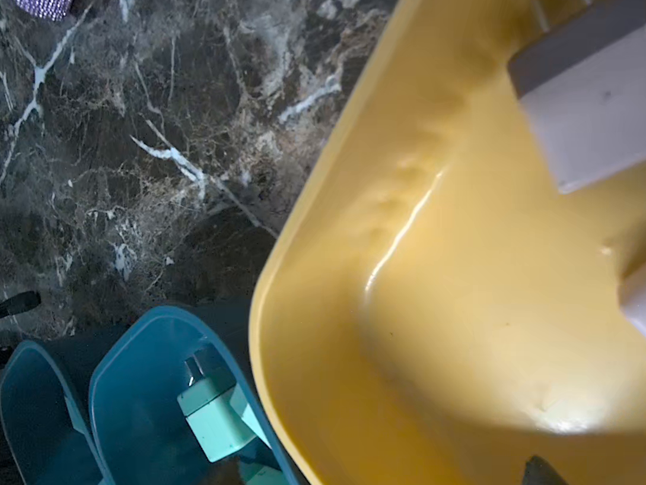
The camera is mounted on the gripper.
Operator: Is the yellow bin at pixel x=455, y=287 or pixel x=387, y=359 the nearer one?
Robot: yellow bin at pixel x=455, y=287
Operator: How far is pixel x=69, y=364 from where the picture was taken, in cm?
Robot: 29.3
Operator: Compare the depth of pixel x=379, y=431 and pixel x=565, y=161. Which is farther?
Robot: pixel x=379, y=431
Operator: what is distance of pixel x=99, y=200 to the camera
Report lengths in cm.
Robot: 35.2
